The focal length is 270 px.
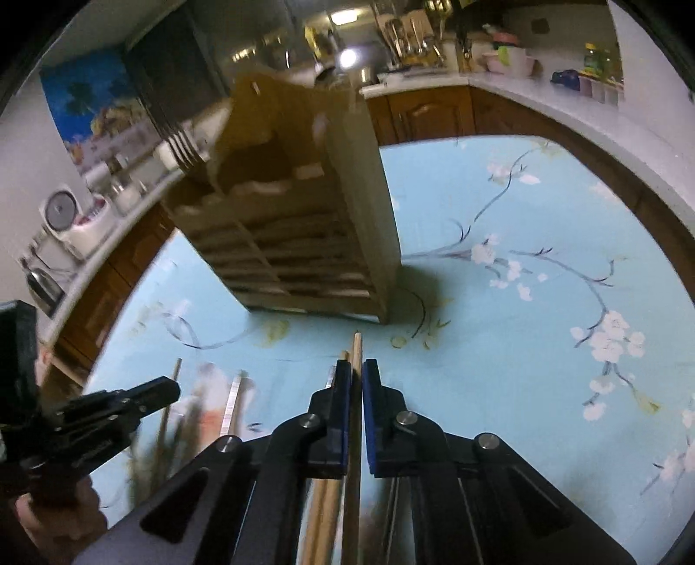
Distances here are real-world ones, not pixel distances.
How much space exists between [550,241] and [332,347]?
209mm

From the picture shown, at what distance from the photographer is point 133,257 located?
0.823 m

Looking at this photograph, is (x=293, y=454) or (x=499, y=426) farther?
(x=499, y=426)

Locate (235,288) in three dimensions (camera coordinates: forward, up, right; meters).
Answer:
(0.221, 0.008, -0.104)

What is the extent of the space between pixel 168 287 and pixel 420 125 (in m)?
1.114

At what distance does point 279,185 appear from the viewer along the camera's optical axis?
0.403ft

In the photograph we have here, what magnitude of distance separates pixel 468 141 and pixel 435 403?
0.411m

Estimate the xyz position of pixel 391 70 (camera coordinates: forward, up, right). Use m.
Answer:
(0.923, 1.087, 0.187)

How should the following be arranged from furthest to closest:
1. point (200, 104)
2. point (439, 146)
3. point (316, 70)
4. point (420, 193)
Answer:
point (200, 104), point (316, 70), point (439, 146), point (420, 193)

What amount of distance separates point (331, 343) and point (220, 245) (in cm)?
10.9

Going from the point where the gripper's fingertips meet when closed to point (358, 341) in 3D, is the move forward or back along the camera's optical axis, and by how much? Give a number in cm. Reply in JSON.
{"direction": "forward", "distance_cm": 2.1}

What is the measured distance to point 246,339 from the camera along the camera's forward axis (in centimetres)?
21.8

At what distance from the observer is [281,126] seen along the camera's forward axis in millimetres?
152

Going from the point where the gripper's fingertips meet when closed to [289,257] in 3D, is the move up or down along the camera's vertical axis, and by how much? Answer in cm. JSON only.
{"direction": "up", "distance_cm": 6.3}

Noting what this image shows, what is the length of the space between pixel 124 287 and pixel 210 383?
0.980 meters

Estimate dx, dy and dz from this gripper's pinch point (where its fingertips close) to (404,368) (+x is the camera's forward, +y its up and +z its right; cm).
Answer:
(3.3, -0.8, 3.2)

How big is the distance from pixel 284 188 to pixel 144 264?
3.770 ft

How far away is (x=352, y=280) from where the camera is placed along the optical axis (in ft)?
0.555

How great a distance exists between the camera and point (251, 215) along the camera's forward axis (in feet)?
0.472

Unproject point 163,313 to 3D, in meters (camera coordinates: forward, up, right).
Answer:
(0.294, -0.021, -0.254)

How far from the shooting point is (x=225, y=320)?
0.243m

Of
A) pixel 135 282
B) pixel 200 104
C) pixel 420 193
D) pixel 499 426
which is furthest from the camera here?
pixel 200 104

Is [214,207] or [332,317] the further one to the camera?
[332,317]

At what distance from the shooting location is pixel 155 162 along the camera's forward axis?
1.254 m

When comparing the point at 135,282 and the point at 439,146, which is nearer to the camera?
the point at 439,146

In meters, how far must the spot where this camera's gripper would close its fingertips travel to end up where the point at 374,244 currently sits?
0.076

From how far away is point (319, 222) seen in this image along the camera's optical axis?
0.138 metres
